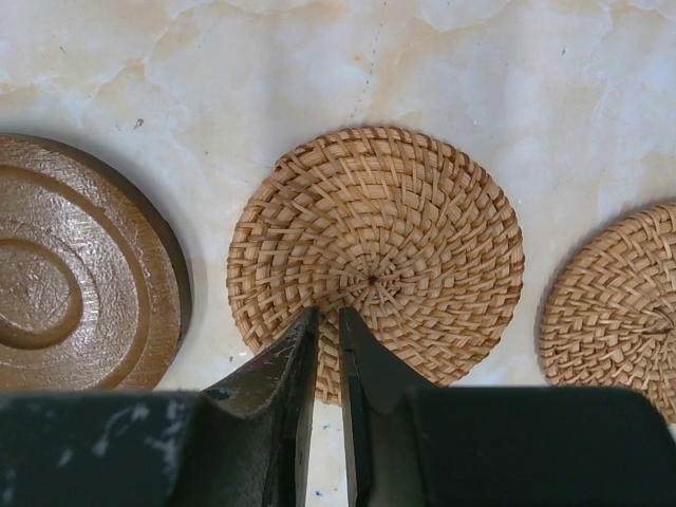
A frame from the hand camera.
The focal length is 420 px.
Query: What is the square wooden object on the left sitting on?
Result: It's round, not square, and sits on a pale marbled surface.
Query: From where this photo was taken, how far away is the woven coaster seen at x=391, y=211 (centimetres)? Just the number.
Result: 13.9
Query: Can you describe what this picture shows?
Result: A black gripper is over a round woven mat on a pale marbled surface, with a dark brown round wooden piece on the left and another woven mat partly in view on the right.
